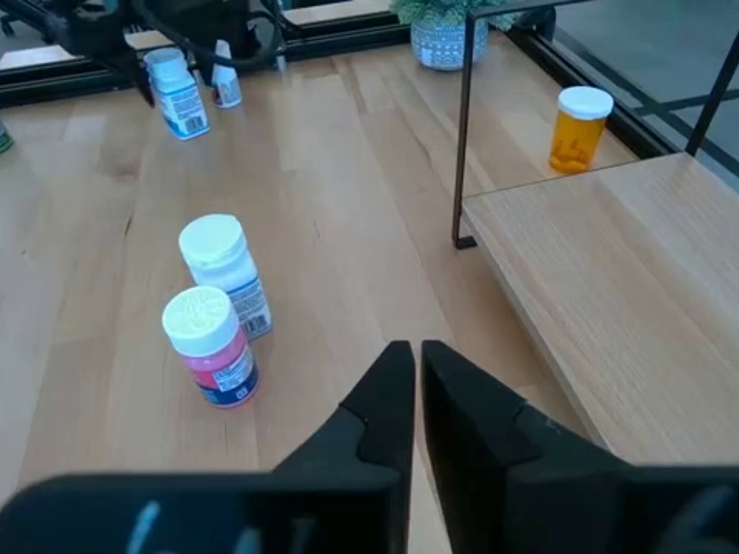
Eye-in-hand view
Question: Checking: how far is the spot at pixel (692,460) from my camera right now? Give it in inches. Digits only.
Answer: 9.0

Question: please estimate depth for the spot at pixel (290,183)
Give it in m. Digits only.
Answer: 0.478

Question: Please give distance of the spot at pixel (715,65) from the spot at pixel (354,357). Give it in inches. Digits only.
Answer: 111.7

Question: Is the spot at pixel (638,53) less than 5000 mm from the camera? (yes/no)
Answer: Yes

